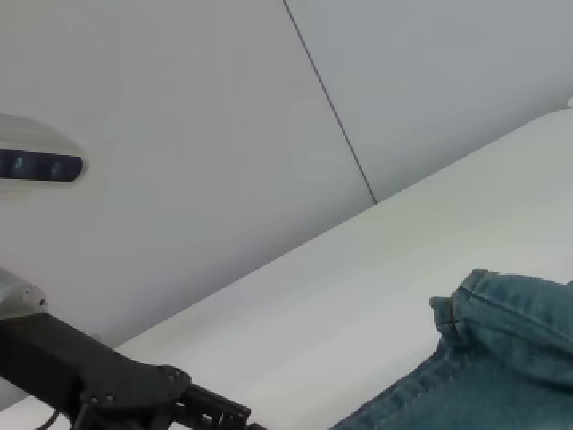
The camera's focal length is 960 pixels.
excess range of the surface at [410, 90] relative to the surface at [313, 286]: 0.141 metres.
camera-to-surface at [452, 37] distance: 0.897 metres.
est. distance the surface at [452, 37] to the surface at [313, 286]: 0.296 metres.
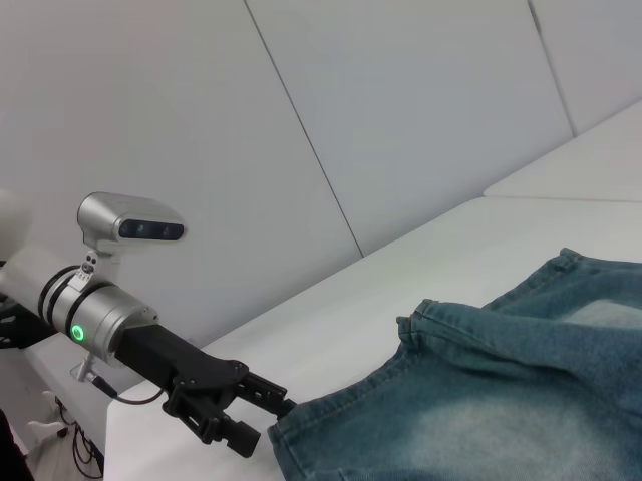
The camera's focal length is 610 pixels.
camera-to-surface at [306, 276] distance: 0.889 metres.
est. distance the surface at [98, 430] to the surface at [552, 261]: 0.615 metres.
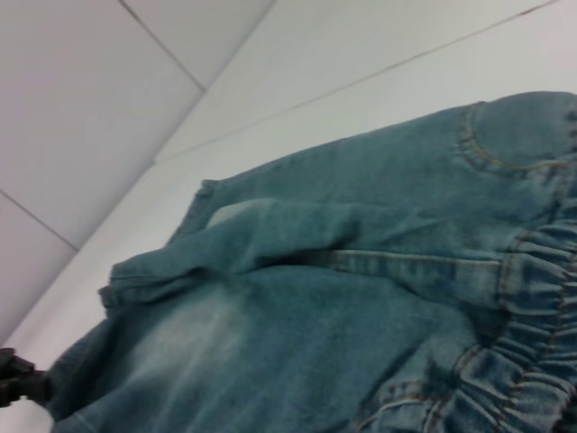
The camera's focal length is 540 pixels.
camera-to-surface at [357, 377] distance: 0.284 metres.
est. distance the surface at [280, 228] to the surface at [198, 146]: 0.501 metres.
